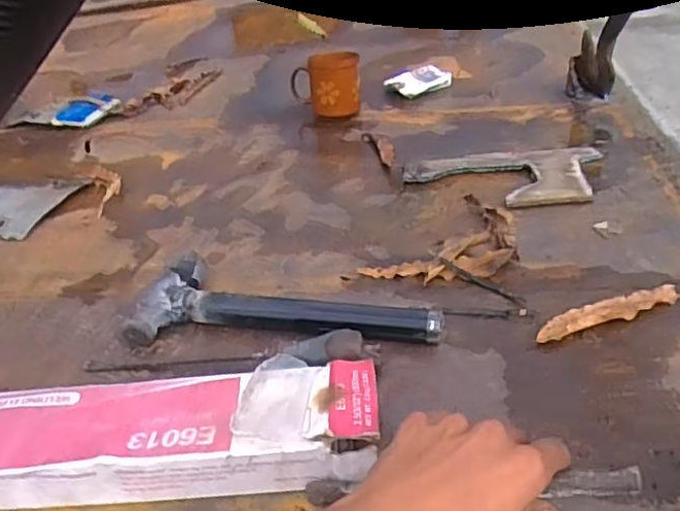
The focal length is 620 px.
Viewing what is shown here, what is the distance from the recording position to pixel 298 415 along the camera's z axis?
1.372 ft

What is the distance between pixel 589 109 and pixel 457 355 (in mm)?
505

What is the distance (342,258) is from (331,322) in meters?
0.12

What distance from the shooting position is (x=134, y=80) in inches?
43.27

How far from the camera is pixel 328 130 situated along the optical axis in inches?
33.64

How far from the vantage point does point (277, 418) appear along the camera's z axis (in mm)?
416

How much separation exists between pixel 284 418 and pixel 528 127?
22.62 inches

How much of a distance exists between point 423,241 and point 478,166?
16.7 cm

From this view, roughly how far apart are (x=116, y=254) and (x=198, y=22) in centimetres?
86.9

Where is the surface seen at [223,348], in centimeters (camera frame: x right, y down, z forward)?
(-10.1, 8.1, 54.0)

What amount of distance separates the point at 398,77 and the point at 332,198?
33.0cm

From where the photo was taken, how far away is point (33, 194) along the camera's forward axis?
2.503 ft

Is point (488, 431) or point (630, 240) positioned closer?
point (488, 431)

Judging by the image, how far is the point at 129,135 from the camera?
2.978 feet

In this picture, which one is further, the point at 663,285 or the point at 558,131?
the point at 558,131

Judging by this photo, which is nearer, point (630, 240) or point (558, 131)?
point (630, 240)

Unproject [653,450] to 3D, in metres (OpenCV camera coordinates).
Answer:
(0.208, 0.129, 0.413)

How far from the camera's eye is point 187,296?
0.55m

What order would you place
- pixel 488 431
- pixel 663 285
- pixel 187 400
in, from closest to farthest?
1. pixel 488 431
2. pixel 187 400
3. pixel 663 285

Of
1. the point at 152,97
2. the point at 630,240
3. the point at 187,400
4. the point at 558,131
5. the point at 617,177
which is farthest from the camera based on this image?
the point at 152,97

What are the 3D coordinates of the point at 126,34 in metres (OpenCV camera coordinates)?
(-0.451, -0.465, 1.315)

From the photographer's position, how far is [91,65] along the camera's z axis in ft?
3.93

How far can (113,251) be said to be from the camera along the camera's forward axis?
0.67 m
